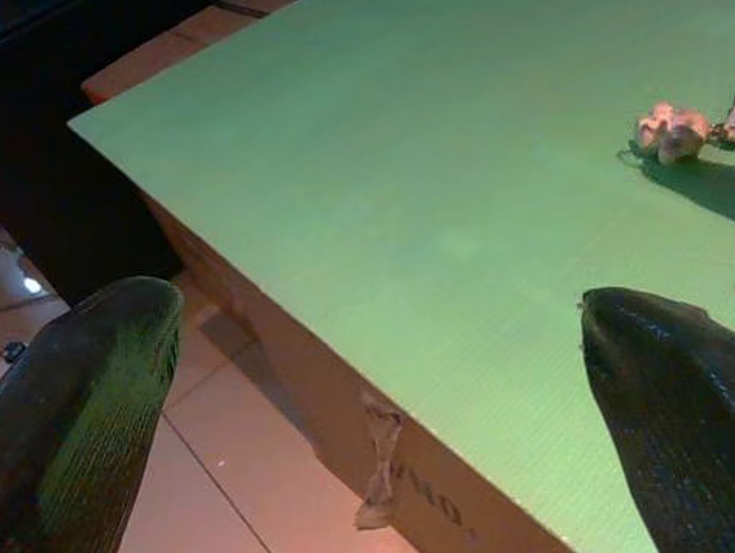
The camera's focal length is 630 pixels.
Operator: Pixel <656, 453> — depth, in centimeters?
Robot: 8.2 centimeters.
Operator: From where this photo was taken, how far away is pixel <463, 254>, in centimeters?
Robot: 34.8 centimeters.
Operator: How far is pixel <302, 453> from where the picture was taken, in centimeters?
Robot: It's about 87.5 centimeters away.
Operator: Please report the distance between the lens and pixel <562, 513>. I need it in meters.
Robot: 0.245 meters, roughly.
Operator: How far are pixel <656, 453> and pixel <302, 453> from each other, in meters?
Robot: That's roughly 0.834 meters.
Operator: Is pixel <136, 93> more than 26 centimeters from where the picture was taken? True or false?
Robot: True
